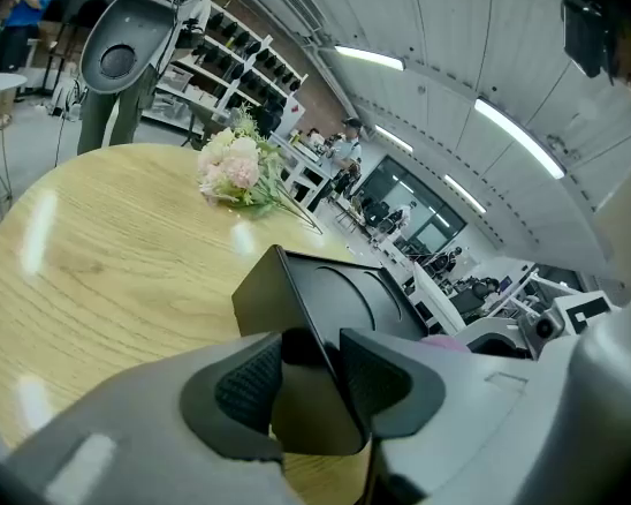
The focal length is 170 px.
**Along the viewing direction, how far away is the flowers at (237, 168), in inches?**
8.1 in

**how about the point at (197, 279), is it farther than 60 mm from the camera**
yes

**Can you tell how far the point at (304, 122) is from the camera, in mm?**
3817 mm

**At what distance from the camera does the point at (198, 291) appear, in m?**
0.141 m

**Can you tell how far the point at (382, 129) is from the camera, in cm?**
393.4 cm

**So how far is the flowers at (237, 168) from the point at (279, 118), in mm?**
2790 mm

